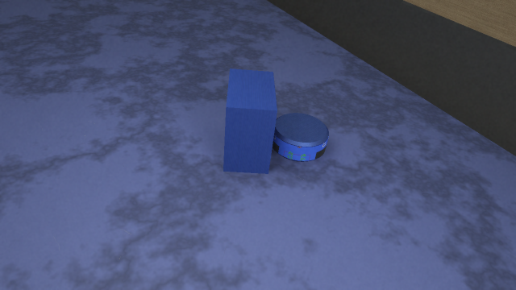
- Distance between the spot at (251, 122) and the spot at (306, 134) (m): 0.109
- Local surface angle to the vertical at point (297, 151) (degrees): 0
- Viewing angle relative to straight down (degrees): 53
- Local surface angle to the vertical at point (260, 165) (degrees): 0
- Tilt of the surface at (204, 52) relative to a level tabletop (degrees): 0
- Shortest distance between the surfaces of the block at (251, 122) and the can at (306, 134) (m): 0.005
